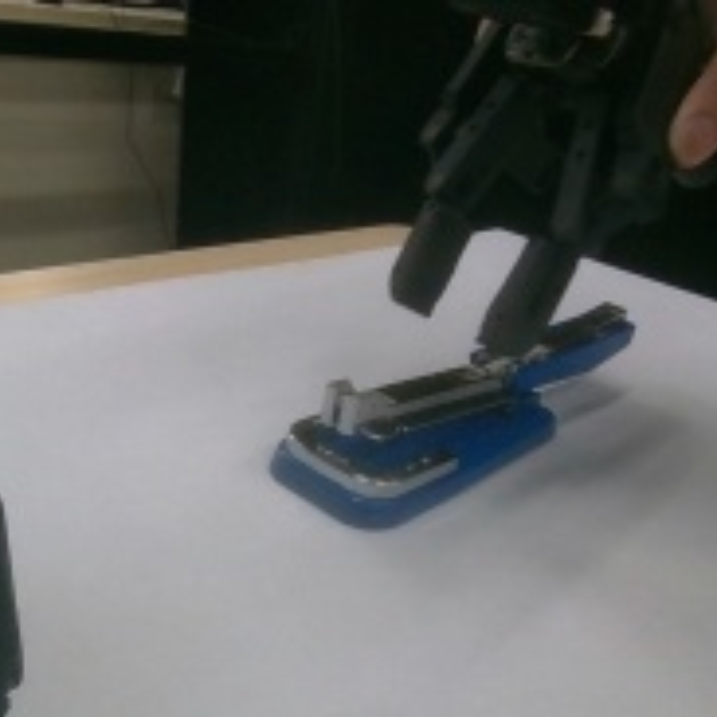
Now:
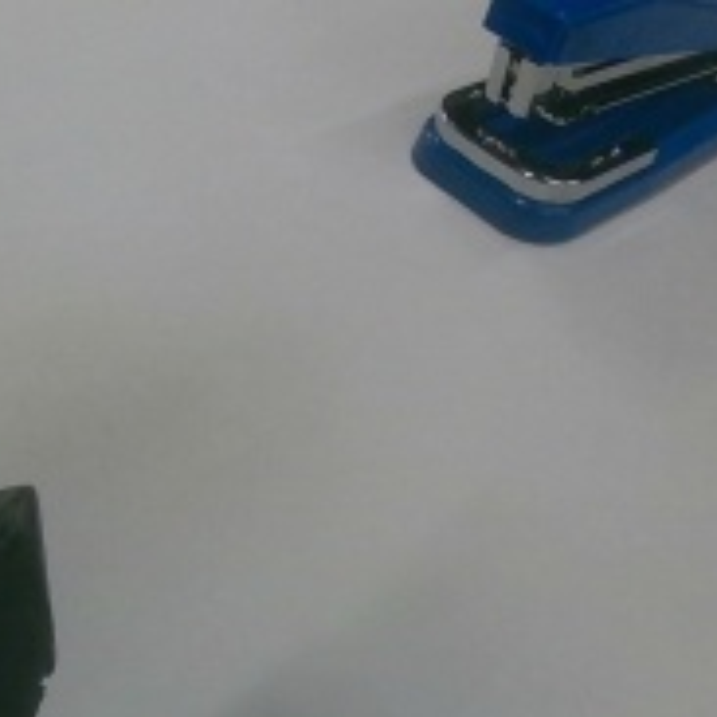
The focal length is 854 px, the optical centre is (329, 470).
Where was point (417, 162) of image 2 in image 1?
[273, 473]
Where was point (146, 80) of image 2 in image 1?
[51, 417]
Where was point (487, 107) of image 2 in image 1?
[325, 431]
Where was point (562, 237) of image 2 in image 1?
[391, 524]
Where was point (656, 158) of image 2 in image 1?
[459, 465]
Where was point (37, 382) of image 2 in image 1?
out of view
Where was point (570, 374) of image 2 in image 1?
[402, 626]
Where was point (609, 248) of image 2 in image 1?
[430, 532]
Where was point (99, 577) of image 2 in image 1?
out of view
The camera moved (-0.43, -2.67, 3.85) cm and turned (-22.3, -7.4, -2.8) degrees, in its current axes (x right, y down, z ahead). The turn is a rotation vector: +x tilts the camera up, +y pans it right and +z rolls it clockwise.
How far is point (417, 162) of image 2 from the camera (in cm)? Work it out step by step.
In image 1: (273, 473)
Lens distortion: small
With the camera's turn undone = (273, 473) rotated by (22.3, 7.4, 2.8) degrees = (393, 123)
Disparity in y = 123 - 162 = -39 px
Pixels from centre = 123 - 470 = -347 px
Depth = (focal length * move down - pixels from centre * move ahead) / disparity = (854 * (-2.67) - (-347) * 3.85) / (-39) = (-2280.18 - (-1335.95)) / (-39) = -944.23 / (-39) = 24.2 cm
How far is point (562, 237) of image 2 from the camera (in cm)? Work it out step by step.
In image 1: (391, 524)
Lens distortion: small
With the camera's turn undone = (391, 524) rotated by (22.3, 7.4, 2.8) degrees = (517, 185)
Disparity in y = 185 - 237 = -52 px
Pixels from centre = 185 - 470 = -285 px
Depth = (focal length * move down - pixels from centre * move ahead) / disparity = (854 * (-2.67) - (-285) * 3.85) / (-52) = (-2280.18 - (-1097.25)) / (-52) = -1182.93 / (-52) = 22.7 cm
